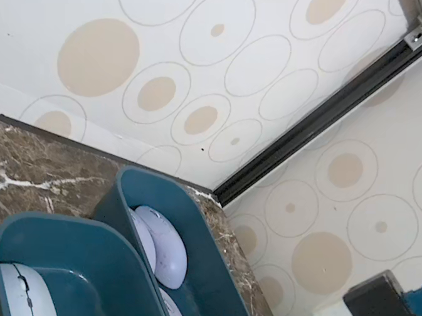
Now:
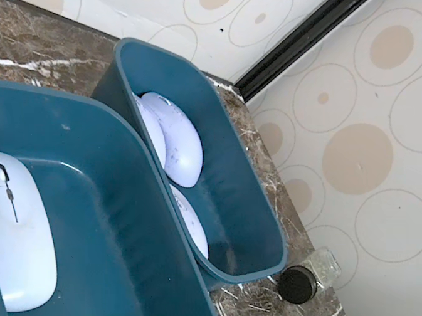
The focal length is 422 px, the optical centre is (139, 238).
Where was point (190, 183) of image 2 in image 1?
[177, 285]
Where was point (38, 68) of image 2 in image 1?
[50, 187]
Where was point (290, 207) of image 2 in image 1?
[264, 304]
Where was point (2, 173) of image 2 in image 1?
[24, 284]
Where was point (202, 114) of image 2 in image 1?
[186, 225]
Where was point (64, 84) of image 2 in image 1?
[71, 200]
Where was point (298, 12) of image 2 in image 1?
[267, 137]
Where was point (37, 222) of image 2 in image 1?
out of view
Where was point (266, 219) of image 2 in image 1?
out of view
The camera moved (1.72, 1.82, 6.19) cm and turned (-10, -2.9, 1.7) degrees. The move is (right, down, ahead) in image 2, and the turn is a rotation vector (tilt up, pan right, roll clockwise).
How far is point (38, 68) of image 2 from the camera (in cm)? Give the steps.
Same point in image 1: (50, 187)
Lens distortion: small, but non-square pixels can throw off triangulation
Depth by eye ≈ 40.3 cm
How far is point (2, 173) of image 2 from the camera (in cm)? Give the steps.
Same point in image 1: (24, 284)
Lens distortion: small, but non-square pixels can throw off triangulation
Depth by eye ≈ 28.9 cm
